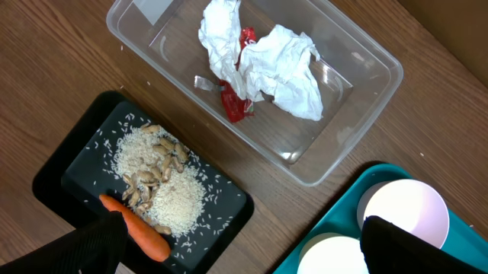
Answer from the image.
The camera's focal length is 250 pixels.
gripper-frame up/down to the carrot at pixel (x=151, y=243) - 223mm down.
required lateral move for the black tray at pixel (x=65, y=189) - Left.
end effector to the carrot at pixel (x=151, y=243) axial - 182mm.
lateral correction for the carrot at pixel (x=151, y=243) - 135mm left.
TCP to the black tray at pixel (x=65, y=189) along tool axis - 228mm.
